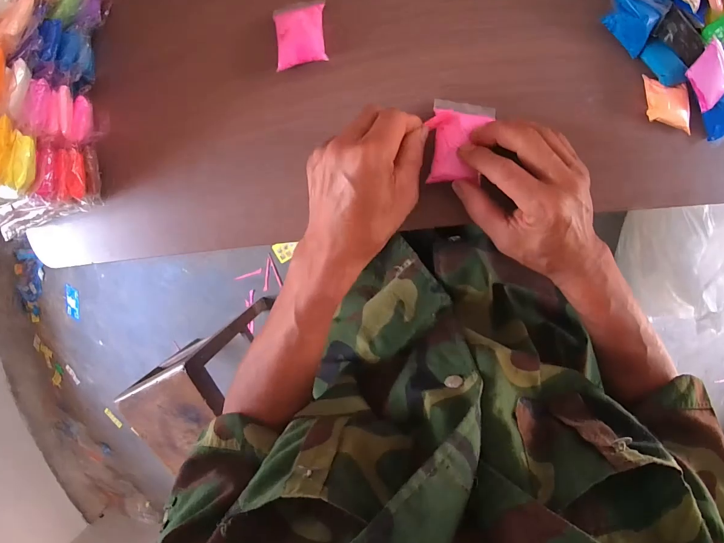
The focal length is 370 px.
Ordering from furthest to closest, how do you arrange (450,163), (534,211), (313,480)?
1. (450,163)
2. (534,211)
3. (313,480)

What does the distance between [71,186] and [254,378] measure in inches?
11.81

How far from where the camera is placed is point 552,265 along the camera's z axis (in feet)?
0.90

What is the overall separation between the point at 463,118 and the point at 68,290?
1819 millimetres

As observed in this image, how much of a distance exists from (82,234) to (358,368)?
0.43 m

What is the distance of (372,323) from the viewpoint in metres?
0.42

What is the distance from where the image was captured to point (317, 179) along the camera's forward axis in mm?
271

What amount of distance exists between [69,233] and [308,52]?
17.52 inches

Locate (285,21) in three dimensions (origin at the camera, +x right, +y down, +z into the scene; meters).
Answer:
(-0.070, -0.232, 0.284)

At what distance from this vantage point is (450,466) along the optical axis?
19.7cm

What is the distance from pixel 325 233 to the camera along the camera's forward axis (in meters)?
0.28

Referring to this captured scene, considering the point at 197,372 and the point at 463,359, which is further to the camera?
the point at 197,372

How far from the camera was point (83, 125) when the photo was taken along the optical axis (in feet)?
1.09

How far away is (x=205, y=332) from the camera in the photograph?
1.23 metres

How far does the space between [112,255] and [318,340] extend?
0.33 meters

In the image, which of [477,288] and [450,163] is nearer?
[450,163]

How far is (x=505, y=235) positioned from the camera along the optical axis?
27.9 centimetres

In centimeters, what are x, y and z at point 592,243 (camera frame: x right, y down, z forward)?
(19.6, -2.0, 27.0)

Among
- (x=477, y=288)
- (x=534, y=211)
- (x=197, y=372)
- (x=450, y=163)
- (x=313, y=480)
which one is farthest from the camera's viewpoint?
(x=197, y=372)

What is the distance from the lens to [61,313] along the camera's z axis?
4.626ft

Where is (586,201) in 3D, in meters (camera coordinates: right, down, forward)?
(0.177, -0.051, 0.249)

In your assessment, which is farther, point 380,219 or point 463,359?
point 463,359

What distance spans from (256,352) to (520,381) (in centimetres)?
23.1
